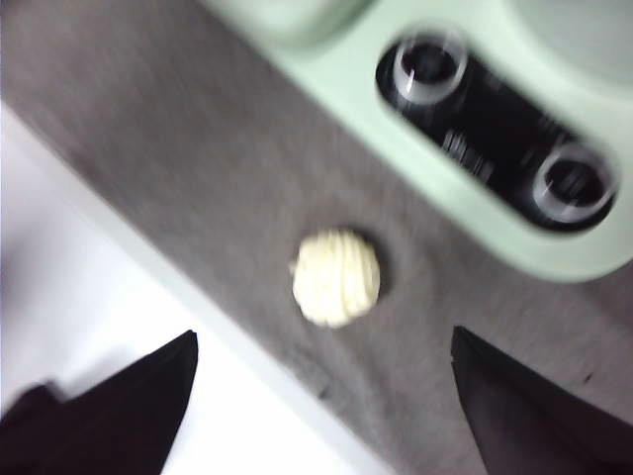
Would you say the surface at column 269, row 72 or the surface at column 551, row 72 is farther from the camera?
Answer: The surface at column 269, row 72.
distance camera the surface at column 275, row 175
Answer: 29.2 cm.
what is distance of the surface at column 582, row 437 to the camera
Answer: 7.1 cm.
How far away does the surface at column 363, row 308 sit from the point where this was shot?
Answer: 25.7 cm.
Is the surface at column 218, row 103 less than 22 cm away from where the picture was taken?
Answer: Nope.
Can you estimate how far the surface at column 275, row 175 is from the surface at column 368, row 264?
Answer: 8.7 cm.
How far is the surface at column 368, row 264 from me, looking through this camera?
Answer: 25.9 cm.
